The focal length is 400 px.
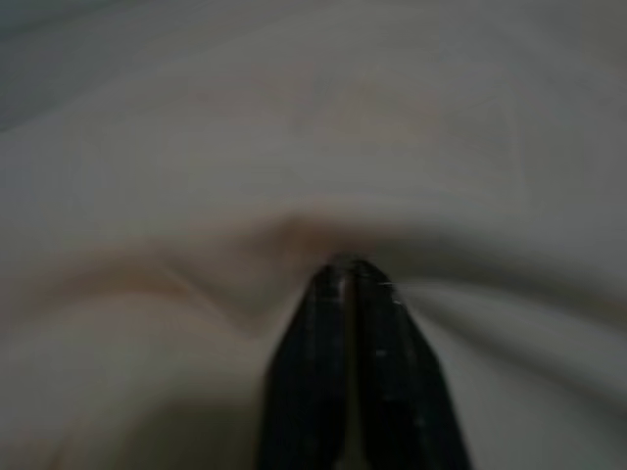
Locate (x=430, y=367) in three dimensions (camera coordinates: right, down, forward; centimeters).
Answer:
(2.1, 2.4, 7.2)

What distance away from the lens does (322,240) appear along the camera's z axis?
0.317ft

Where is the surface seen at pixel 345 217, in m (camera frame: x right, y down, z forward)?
(0.007, -0.004, 0.098)

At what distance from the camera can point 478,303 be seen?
100 millimetres

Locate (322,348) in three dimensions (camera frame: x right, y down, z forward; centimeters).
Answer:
(0.1, 2.1, 7.3)

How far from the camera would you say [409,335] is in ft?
0.259

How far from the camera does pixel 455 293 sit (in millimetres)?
100

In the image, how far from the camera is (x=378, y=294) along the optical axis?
87mm

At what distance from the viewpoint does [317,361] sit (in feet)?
0.232

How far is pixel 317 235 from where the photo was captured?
9.7cm

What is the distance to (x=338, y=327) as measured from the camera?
0.078 m

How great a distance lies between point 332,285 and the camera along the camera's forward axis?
8.7 cm
